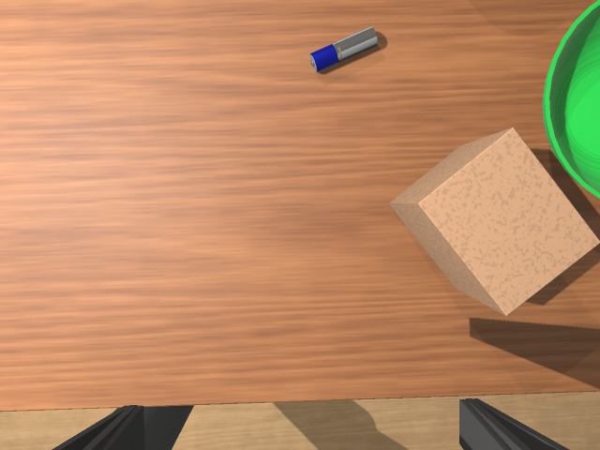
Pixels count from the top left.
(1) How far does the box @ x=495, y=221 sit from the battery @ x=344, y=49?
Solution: 162 millimeters
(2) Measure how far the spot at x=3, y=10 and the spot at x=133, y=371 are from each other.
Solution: 299 millimeters
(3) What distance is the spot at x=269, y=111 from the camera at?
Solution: 292 millimeters
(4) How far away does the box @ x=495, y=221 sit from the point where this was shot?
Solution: 224 millimeters
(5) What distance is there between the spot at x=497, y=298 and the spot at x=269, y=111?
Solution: 207 millimeters
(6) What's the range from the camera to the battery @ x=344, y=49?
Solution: 276 millimeters
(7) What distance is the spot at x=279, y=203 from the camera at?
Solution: 296 millimeters
